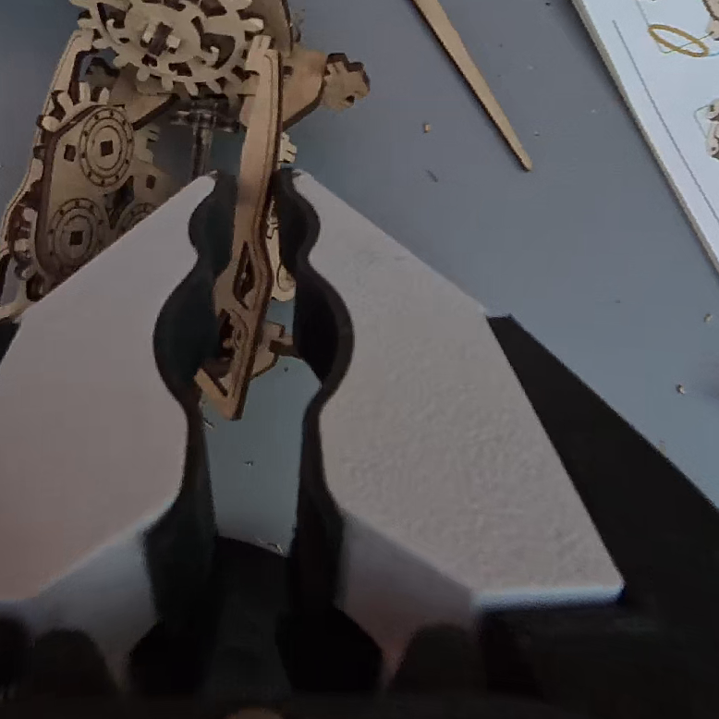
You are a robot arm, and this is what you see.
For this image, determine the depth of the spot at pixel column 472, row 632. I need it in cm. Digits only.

6.9

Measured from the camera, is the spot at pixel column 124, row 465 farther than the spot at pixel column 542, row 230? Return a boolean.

false

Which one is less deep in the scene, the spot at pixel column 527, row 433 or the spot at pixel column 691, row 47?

spot at pixel column 527, row 433

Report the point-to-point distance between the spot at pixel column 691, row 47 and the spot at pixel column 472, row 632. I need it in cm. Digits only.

18.8

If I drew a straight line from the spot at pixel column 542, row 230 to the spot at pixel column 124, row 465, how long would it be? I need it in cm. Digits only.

15.5

